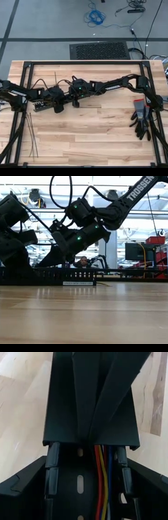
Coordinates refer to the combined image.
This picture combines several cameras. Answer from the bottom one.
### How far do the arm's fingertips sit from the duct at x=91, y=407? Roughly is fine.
About 0.05 m straight-line.

